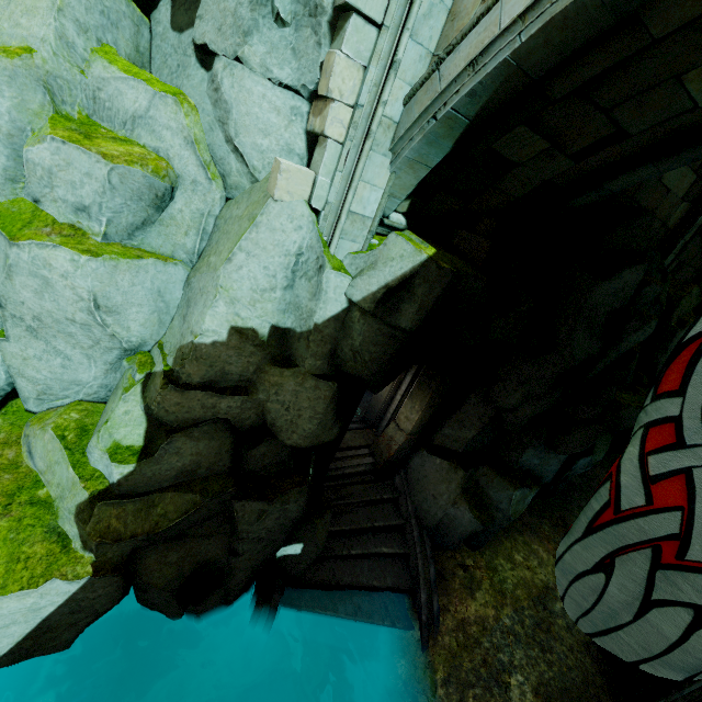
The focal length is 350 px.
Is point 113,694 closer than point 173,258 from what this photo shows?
No

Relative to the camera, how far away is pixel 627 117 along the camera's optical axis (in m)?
4.33

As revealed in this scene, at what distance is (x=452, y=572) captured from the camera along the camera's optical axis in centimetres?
933

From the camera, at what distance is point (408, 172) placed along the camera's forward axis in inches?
191

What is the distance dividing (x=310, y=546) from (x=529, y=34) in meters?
8.70

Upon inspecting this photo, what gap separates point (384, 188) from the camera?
193 inches

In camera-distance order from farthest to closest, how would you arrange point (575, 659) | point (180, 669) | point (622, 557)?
point (575, 659) → point (180, 669) → point (622, 557)

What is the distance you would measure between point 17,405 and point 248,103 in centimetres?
658

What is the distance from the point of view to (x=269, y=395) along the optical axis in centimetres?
571

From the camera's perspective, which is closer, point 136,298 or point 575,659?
point 136,298

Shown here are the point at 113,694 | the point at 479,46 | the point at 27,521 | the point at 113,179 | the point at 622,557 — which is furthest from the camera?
the point at 113,694

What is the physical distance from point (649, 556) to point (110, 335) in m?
6.67

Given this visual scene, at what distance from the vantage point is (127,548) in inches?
212

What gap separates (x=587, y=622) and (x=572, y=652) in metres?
7.78

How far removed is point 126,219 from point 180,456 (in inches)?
143

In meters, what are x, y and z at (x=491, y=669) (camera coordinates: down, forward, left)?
(7.06, 7.78, -3.12)

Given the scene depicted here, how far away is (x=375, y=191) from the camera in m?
4.88

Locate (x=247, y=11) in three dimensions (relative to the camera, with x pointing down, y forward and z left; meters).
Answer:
(-4.12, 4.26, 1.26)

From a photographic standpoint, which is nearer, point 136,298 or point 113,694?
point 136,298

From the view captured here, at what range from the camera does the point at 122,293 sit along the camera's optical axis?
5.10 metres

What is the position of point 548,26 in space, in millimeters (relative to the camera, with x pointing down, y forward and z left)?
(-2888, 3127, -1764)

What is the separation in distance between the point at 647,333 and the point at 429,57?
674 cm

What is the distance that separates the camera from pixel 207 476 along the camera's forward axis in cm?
580
